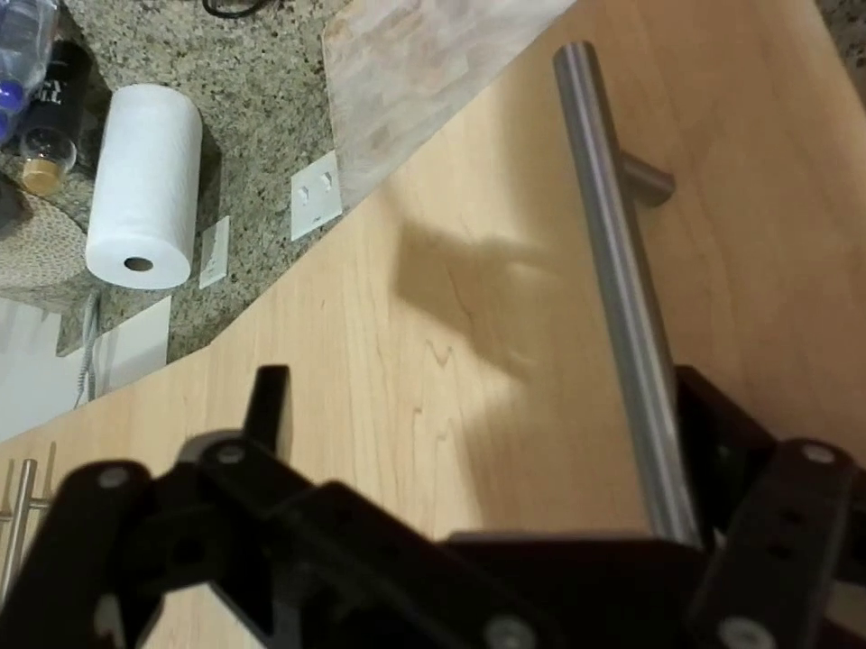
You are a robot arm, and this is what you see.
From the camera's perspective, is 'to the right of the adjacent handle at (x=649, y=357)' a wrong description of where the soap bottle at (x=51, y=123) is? yes
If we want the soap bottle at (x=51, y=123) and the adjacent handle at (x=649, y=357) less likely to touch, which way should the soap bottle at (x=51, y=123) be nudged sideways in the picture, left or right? left
